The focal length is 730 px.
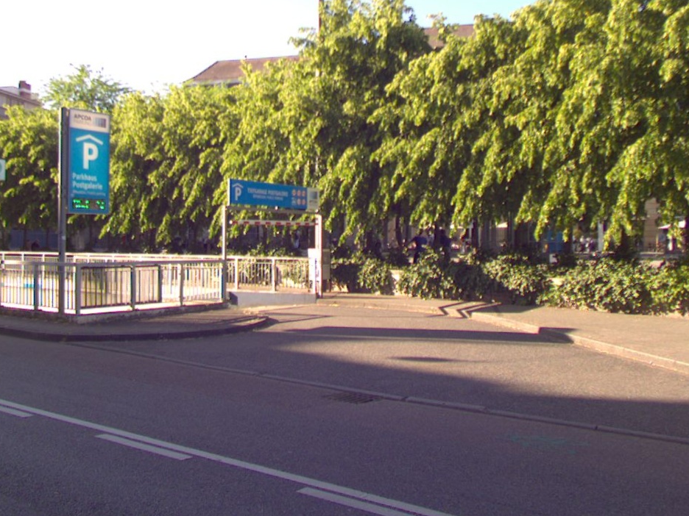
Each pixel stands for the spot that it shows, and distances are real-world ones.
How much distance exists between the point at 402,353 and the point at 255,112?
1497 centimetres

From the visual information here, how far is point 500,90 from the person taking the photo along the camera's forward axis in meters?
16.3

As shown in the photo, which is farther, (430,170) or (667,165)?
(430,170)

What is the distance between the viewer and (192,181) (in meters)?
26.4

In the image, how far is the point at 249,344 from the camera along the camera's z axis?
11722 millimetres

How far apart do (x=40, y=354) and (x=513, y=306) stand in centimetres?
1052

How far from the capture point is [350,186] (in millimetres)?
19155

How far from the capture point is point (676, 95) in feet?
44.1

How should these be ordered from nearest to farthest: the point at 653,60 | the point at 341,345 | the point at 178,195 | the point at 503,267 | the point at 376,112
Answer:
the point at 341,345 < the point at 653,60 < the point at 503,267 < the point at 376,112 < the point at 178,195

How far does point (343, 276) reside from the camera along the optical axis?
21296 millimetres

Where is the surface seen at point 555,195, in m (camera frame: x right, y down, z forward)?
(4.13, -1.23, 15.18)

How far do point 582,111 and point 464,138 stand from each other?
3.08 m

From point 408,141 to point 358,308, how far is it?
13.9 feet

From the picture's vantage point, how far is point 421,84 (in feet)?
58.4

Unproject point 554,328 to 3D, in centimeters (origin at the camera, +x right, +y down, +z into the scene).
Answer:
(341, 112, 1273)

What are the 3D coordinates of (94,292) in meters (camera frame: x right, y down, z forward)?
(-4.62, 0.63, 13.18)

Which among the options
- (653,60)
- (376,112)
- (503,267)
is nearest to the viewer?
(653,60)

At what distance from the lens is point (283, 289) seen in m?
23.6

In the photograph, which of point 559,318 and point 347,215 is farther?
point 347,215

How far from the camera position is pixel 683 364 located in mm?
9751

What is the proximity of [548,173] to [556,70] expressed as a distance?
203 centimetres

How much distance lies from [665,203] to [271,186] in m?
10.2

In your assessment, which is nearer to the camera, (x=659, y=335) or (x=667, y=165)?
(x=659, y=335)
